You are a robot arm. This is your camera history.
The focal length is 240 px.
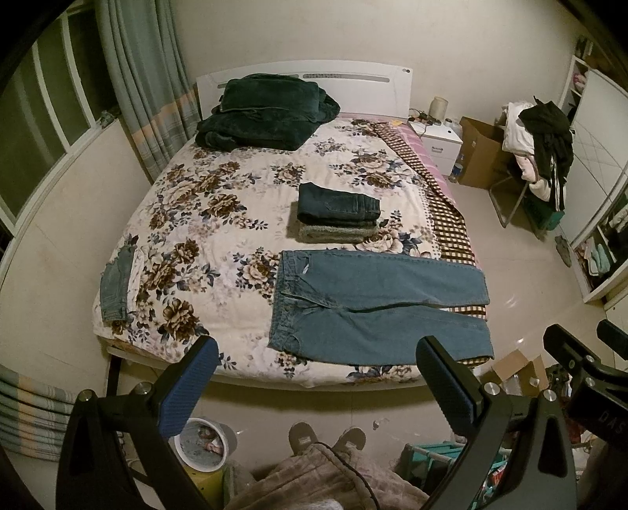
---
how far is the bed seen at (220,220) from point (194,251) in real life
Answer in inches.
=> Approx. 8.1 inches
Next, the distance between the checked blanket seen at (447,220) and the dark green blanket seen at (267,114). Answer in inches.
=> Approx. 52.1 inches
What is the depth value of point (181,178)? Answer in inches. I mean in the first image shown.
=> Approx. 50.4 inches
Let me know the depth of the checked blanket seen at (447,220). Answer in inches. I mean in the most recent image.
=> Approx. 41.8 inches
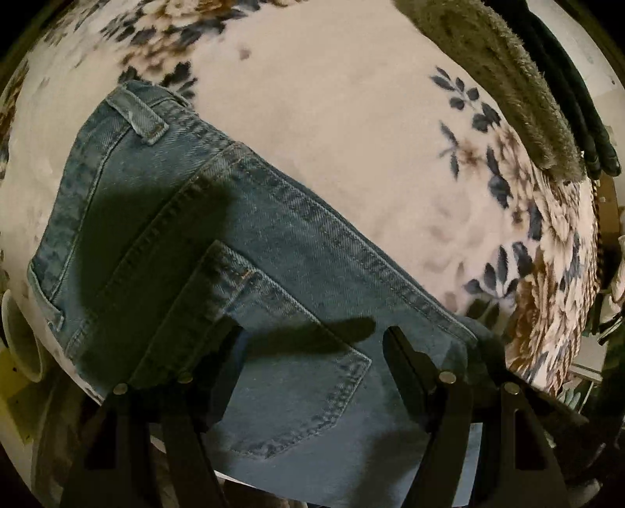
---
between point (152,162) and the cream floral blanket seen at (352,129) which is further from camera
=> The cream floral blanket seen at (352,129)
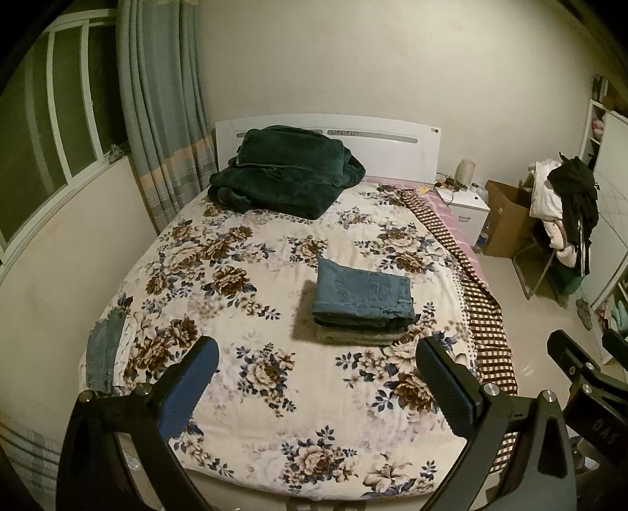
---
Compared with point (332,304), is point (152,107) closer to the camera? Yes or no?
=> No
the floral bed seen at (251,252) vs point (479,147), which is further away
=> Point (479,147)
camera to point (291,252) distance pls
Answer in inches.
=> Approx. 40.6 inches
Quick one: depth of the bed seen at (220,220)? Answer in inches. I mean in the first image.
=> Approx. 42.6 inches
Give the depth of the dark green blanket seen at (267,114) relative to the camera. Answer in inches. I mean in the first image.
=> Approx. 54.0 inches
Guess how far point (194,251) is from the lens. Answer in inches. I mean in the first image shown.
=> Approx. 38.7 inches
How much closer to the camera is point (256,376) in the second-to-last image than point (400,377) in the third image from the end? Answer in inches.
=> 25.6 inches
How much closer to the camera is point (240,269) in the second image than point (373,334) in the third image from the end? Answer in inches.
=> 27.4 inches
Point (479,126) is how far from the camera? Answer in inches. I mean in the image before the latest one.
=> Approx. 6.0 inches
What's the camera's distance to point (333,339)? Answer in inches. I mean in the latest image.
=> Approx. 28.2 inches
